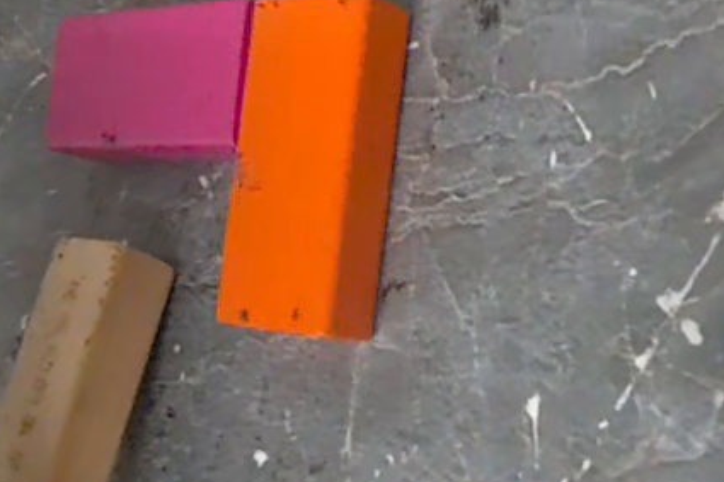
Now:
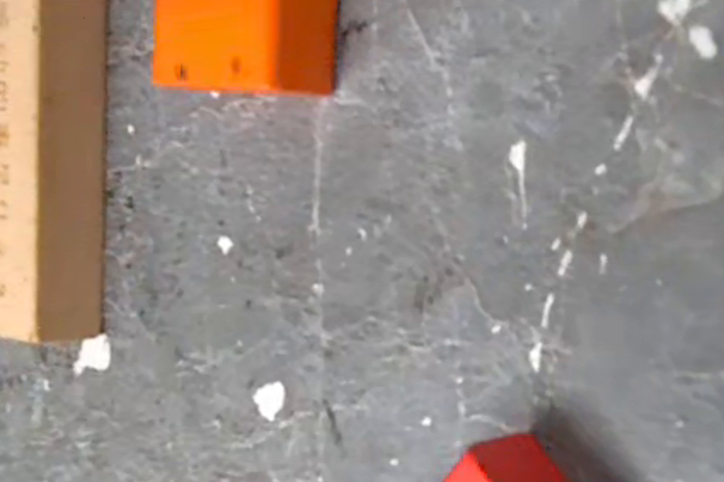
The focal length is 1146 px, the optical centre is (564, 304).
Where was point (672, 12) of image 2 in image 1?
[667, 306]
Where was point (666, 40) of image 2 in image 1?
[662, 327]
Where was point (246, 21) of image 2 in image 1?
[307, 278]
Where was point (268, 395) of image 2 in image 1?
out of view
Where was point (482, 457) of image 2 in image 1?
out of view
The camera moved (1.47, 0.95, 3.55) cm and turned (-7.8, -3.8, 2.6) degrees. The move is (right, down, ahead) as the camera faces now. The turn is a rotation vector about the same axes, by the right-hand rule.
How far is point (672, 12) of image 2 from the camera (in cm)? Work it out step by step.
Same point in image 1: (667, 306)
Lens distortion: small, but non-square pixels can throw off triangulation
Depth ≈ 15.0 cm
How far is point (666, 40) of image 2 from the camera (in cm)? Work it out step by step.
Same point in image 1: (662, 327)
Lens distortion: small, but non-square pixels can throw off triangulation
Depth ≈ 15.1 cm
